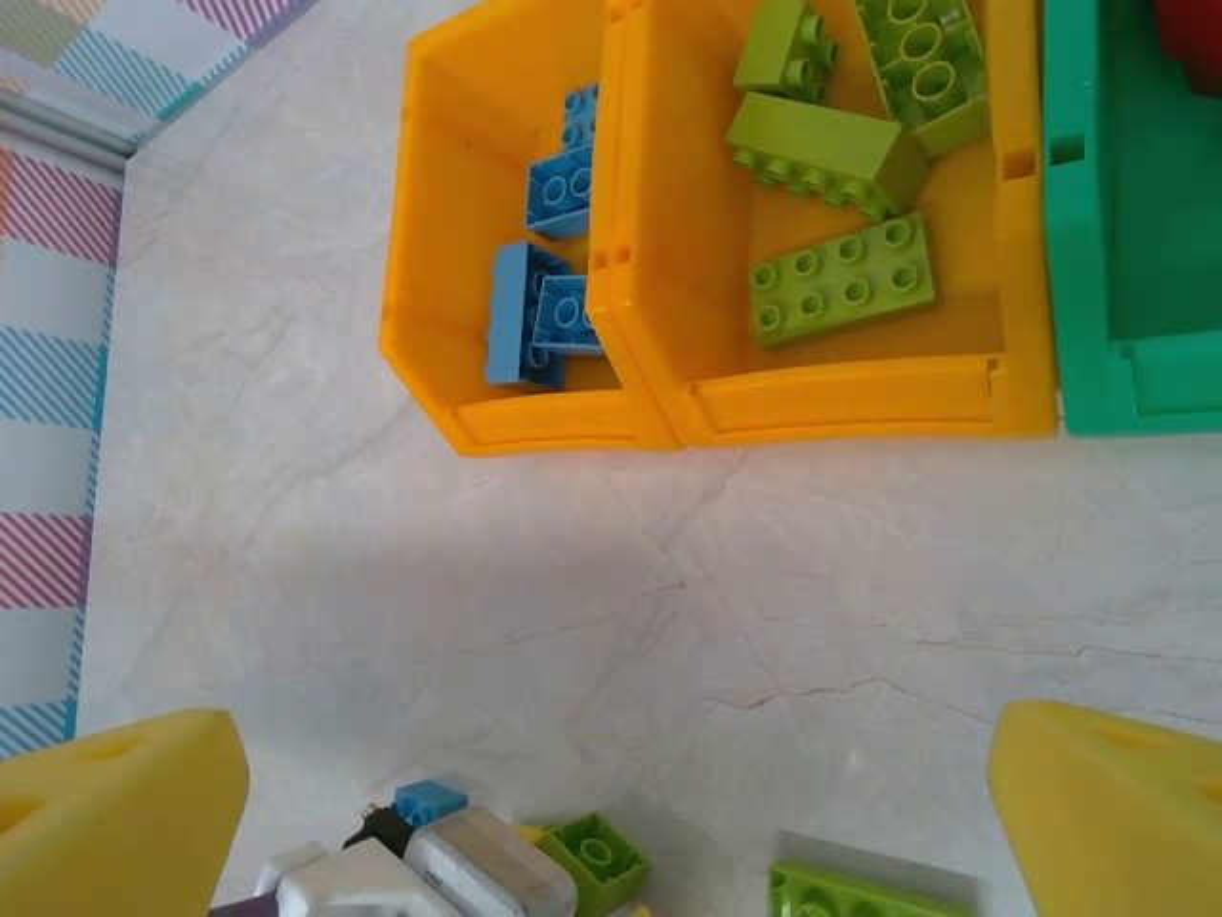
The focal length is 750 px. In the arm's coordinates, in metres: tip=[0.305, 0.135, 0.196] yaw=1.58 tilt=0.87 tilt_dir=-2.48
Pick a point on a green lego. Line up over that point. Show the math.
Green lego: pixel (867, 276)
Spot straight below the gripper: (949, 656)
Gap right in the image ≈ -0.011 m
Gap up in the image ≈ 0.128 m
Image right, in the arm's axes = (cos(yaw), sin(yaw)) = (cos(1.58), sin(1.58)) = (-0.009, 1.000)
Image up, in the arm's axes = (-sin(yaw), cos(yaw)) = (-1.000, -0.009)
Move = gap right × image right + gap up × image up = -0.011 × (-0.009, 1.000) + 0.128 × (-1.000, -0.009) = (-0.128, -0.012) m
Goal = tip + move = (0.305, 0.135) + (-0.128, -0.012) = (0.177, 0.123) m
Length of the move = √((-0.128)² + (-0.012)²) = 0.129 m
Lined up to begin with (within 0.02 m)? 0.129 ≥ 0.02, so no
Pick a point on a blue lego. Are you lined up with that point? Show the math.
Blue lego: pixel (516, 363)
Spot straight below the gripper: (949, 656)
Gap right in the image ≈ -0.157 m
Gap up in the image ≈ 0.122 m
Image right, in the arm's axes = (cos(yaw), sin(yaw)) = (cos(1.58), sin(1.58)) = (-0.009, 1.000)
Image up, in the arm's axes = (-sin(yaw), cos(yaw)) = (-1.000, -0.009)
Move = gap right × image right + gap up × image up = -0.157 × (-0.009, 1.000) + 0.122 × (-1.000, -0.009) = (-0.121, -0.158) m
Goal = tip + move = (0.305, 0.135) + (-0.121, -0.158) = (0.184, -0.023) m
Length of the move = √((-0.121)² + (-0.158)²) = 0.199 m
Lined up (within 0.02 m)? 0.199 ≥ 0.02, so no
